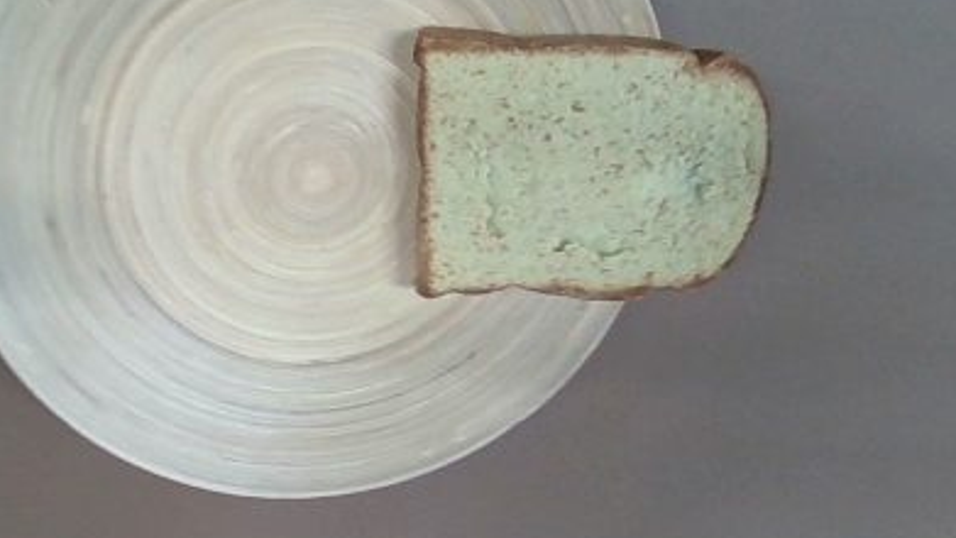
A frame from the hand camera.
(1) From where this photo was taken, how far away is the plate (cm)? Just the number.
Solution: 40.9
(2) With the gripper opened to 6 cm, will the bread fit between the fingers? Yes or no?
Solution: No
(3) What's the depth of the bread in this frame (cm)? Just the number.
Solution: 38.9
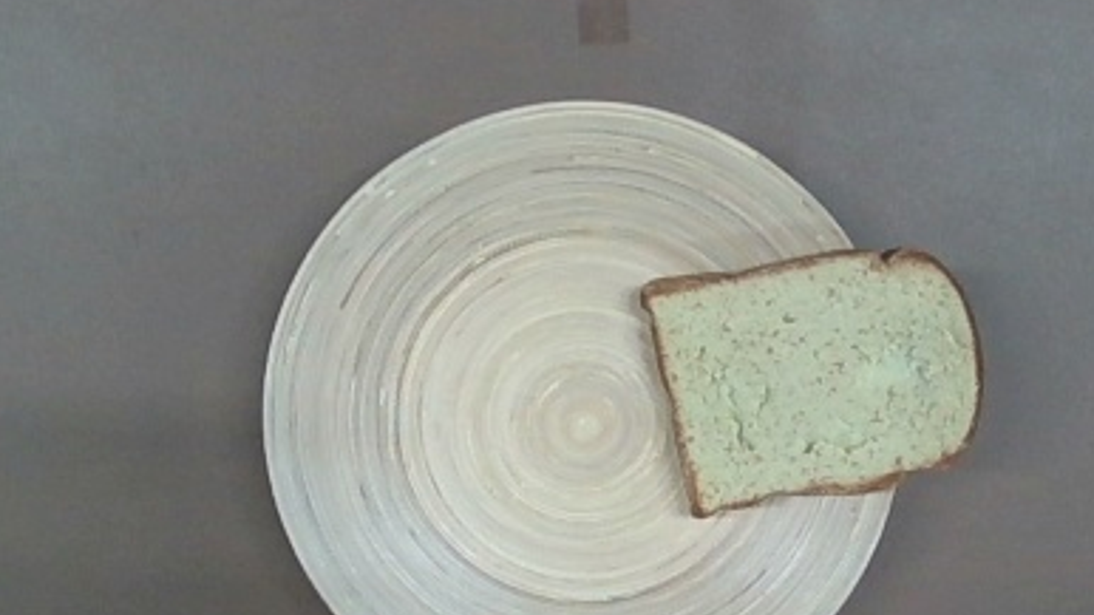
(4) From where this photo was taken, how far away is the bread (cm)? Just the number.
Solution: 49.8
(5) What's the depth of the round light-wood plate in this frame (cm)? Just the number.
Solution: 54.5
